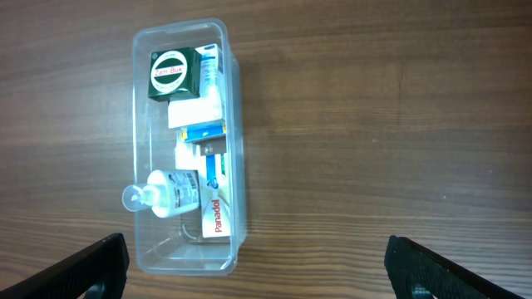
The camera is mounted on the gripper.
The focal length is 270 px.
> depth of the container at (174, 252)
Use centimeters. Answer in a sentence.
Along the camera's viewing axis, the container at (174, 252) is 38.6 centimeters out.
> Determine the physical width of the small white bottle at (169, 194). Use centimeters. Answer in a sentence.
The small white bottle at (169, 194) is approximately 5.8 centimeters in width.
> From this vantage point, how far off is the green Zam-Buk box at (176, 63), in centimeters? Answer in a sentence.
The green Zam-Buk box at (176, 63) appears at a camera distance of 34.4 centimeters.
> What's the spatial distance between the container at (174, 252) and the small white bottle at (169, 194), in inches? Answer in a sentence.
As the crow flies, the container at (174, 252) to the small white bottle at (169, 194) is 4.1 inches.
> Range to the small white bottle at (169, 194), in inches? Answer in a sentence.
The distance between the lens and the small white bottle at (169, 194) is 13.2 inches.
